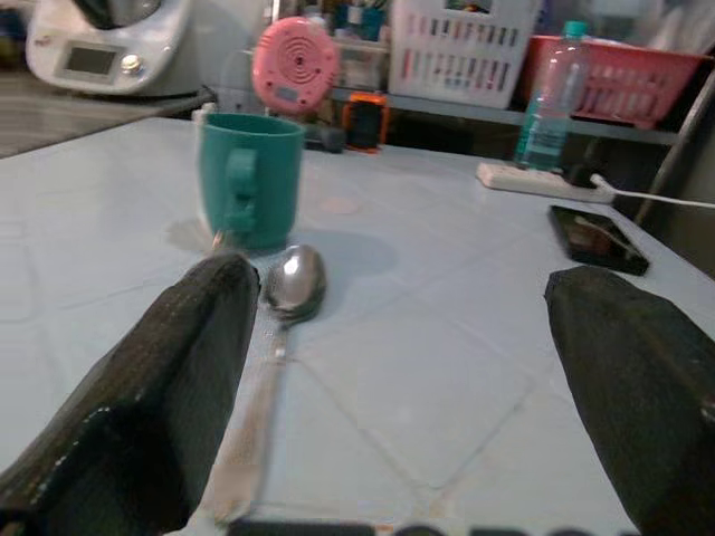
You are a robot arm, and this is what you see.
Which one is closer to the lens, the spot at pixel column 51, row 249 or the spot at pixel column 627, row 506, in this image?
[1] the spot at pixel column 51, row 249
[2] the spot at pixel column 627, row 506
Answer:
[2]
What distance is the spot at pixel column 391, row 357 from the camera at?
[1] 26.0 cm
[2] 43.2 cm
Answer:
[1]
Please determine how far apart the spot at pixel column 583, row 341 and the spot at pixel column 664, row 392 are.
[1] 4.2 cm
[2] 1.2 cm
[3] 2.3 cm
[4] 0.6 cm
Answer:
[3]
